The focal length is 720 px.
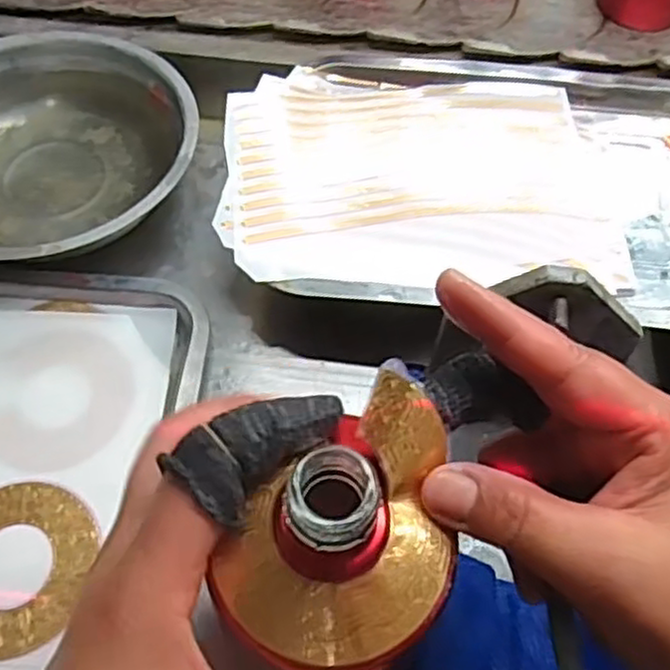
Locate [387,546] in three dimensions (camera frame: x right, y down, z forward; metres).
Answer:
(0.015, 0.061, 0.217)

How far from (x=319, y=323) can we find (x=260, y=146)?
119 millimetres

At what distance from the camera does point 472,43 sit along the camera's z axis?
0.560 metres

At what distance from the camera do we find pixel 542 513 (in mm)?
213

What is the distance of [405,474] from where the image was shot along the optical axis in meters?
0.224

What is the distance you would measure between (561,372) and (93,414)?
295 millimetres

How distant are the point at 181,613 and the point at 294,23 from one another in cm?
47.9

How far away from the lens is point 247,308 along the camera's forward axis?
1.541 ft

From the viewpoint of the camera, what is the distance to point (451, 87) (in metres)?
0.495

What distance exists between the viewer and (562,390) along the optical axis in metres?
0.215

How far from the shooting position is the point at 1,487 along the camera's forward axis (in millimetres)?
399

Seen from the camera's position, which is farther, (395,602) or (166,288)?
(166,288)

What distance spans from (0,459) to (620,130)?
0.444 metres

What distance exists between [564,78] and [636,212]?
0.399 ft

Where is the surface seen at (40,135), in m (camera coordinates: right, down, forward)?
(-0.214, -0.146, 0.518)

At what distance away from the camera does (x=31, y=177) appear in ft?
1.650

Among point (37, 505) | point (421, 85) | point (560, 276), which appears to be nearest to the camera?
point (560, 276)

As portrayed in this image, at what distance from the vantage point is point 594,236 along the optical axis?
44.2cm

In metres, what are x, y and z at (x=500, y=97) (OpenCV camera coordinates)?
(0.115, -0.167, 0.491)

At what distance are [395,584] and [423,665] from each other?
0.475ft

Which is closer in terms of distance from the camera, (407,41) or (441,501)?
(441,501)

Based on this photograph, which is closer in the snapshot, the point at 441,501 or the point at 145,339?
the point at 441,501

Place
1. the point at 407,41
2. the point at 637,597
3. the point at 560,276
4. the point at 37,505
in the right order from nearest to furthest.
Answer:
the point at 637,597
the point at 560,276
the point at 37,505
the point at 407,41
